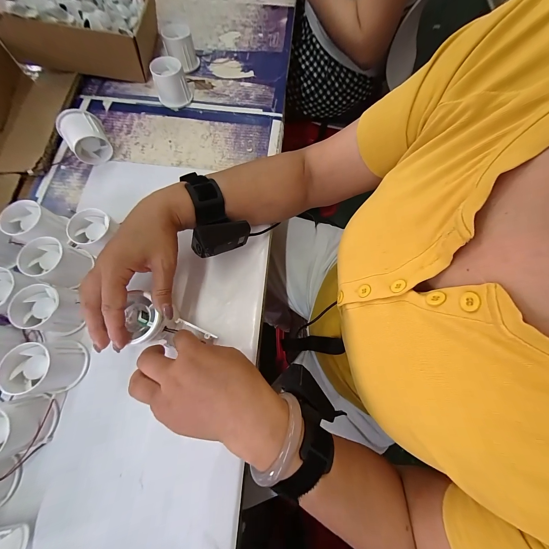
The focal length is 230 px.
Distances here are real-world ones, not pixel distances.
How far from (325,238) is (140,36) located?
493 millimetres

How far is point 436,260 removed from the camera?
0.183 m

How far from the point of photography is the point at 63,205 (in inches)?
13.90

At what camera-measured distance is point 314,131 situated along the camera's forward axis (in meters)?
0.859

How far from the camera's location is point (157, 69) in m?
0.394

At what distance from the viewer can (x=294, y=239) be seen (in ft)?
1.578

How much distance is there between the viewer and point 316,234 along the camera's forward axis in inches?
19.19

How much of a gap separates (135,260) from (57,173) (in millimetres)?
288

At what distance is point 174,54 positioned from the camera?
439 mm

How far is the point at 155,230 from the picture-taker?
0.780 ft

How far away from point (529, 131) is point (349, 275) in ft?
0.505

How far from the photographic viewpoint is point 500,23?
15.8 centimetres

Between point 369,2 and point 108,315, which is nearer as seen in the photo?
point 108,315

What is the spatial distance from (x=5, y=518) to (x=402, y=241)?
0.478 m

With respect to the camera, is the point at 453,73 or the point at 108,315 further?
the point at 108,315

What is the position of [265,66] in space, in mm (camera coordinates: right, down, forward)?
(-17, -417, 470)

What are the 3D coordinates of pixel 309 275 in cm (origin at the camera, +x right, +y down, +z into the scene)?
(7.3, 0.2, 48.3)

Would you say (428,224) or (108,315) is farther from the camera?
(108,315)

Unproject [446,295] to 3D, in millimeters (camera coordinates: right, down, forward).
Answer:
(124, 15, 169)

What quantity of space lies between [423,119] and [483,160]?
2.80 inches

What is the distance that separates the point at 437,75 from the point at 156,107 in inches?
17.11

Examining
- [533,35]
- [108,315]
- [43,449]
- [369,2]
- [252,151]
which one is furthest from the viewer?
[369,2]

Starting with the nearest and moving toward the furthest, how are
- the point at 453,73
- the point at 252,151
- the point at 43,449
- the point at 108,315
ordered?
the point at 453,73
the point at 108,315
the point at 43,449
the point at 252,151
